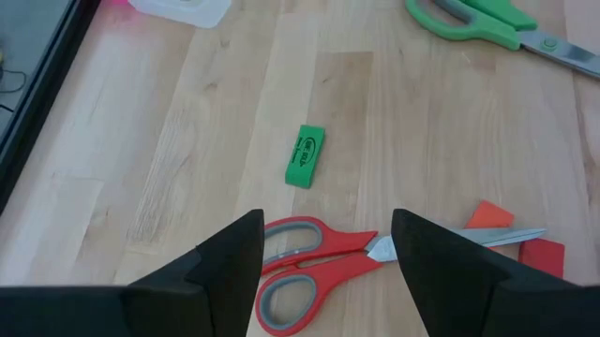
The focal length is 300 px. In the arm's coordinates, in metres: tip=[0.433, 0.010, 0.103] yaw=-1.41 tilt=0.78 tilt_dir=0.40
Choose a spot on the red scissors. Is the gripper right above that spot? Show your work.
Red scissors: pixel (314, 268)
Where the gripper would land: (352, 257)
Offset right in the picture ~ -0.025 m
Offset up in the picture ~ -0.006 m
Picture right, in the arm's axes = (cos(yaw), sin(yaw)) = (cos(-1.41), sin(-1.41)) = (0.160, -0.987)
Picture up, in the arm's axes = (-sin(yaw), cos(yaw)) = (0.987, 0.160)
Move = offset right * picture right + offset up * picture up = -0.025 * (0.160, -0.987) + (-0.006) * (0.987, 0.160) = (-0.010, 0.024) m
Goal = tip + move = (0.433, 0.010) + (-0.010, 0.024) = (0.423, 0.034) m
Length of the move = sqrt((-0.010)**2 + 0.024**2) = 0.026 m
Lined up (within 0.02 m)? 0.026 >= 0.02, so no
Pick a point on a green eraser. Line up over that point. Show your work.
Green eraser: pixel (305, 155)
Where the gripper would land: (352, 257)
Offset right in the picture ~ -0.031 m
Offset up in the picture ~ 0.076 m
Picture right, in the arm's axes = (cos(yaw), sin(yaw)) = (cos(-1.41), sin(-1.41)) = (0.160, -0.987)
Picture up, in the arm's axes = (-sin(yaw), cos(yaw)) = (0.987, 0.160)
Move = offset right * picture right + offset up * picture up = -0.031 * (0.160, -0.987) + 0.076 * (0.987, 0.160) = (0.070, 0.043) m
Goal = tip + move = (0.433, 0.010) + (0.070, 0.043) = (0.503, 0.053) m
Length of the move = sqrt(0.070**2 + 0.043**2) = 0.082 m
Lined up already (within 0.02 m)? 0.082 >= 0.02, so no
